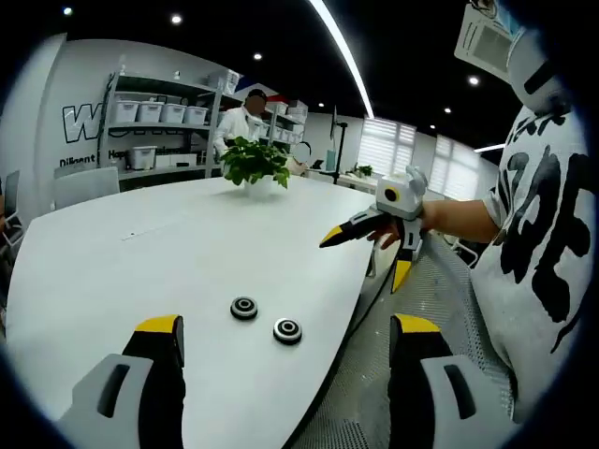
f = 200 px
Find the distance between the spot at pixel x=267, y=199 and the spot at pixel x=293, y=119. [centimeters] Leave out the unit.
361.4
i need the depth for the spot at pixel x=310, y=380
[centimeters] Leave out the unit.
20.2
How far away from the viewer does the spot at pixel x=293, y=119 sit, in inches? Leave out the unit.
150.6
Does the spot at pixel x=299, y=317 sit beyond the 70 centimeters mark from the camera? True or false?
false
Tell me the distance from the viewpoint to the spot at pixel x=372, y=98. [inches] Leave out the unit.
152.6
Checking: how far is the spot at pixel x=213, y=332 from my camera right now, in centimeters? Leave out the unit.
24.8
